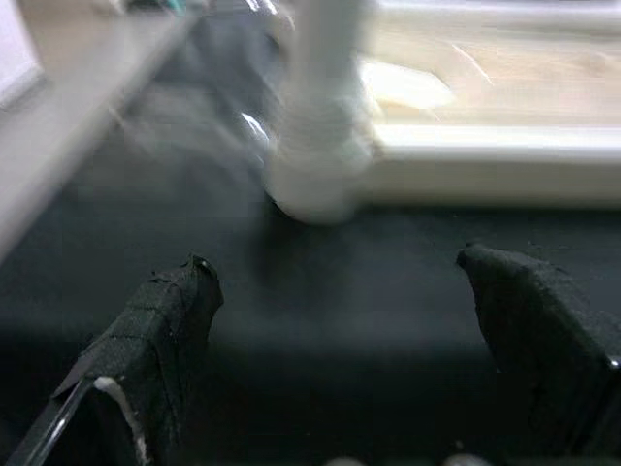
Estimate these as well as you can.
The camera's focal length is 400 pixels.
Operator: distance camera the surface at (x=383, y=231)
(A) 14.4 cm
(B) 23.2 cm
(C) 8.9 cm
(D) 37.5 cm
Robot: B
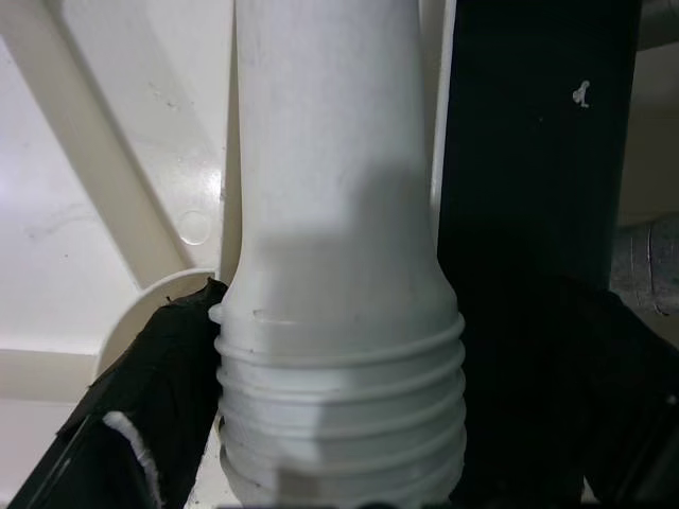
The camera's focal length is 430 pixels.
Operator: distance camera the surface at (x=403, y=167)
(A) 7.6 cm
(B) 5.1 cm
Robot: A
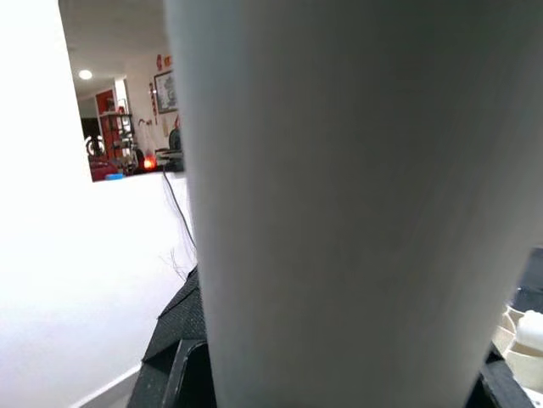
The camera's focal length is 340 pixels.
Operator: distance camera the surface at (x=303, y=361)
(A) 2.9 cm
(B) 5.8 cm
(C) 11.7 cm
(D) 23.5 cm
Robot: B
